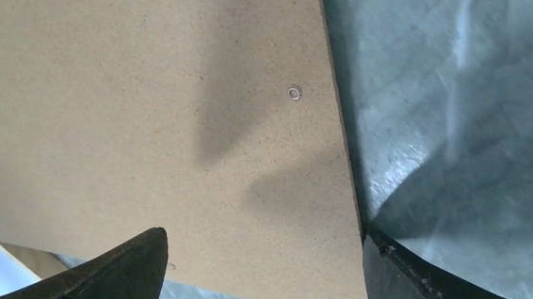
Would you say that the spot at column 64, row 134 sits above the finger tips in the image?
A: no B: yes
B
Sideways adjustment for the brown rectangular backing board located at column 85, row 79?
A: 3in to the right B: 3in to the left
B
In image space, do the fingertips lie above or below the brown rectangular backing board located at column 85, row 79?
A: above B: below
B
